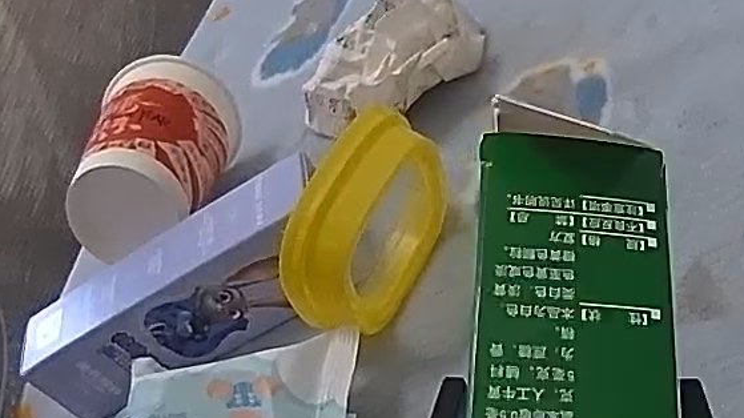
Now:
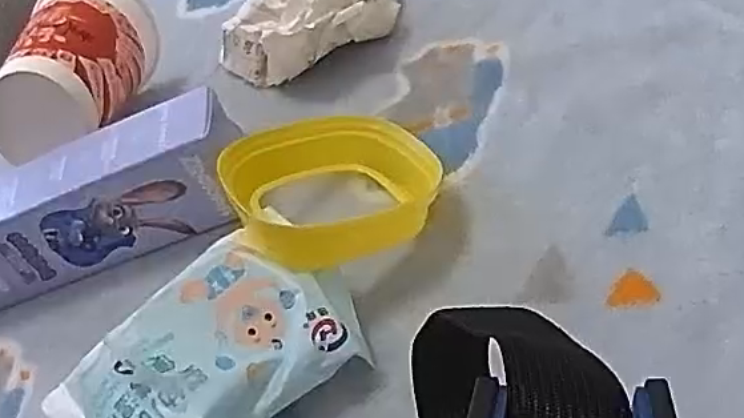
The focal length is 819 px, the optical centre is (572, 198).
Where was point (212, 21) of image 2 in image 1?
[291, 86]
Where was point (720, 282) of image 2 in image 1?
out of view
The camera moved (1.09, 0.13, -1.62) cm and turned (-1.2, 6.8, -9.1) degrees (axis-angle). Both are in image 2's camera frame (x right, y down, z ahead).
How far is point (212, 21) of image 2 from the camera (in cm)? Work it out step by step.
In image 1: (291, 86)
Lens distortion: too large to triangulate
Estimated depth ≈ 39.8 cm
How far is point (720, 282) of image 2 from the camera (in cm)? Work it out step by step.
In image 1: out of view, so can't triangulate
Estimated depth ≈ 24.4 cm
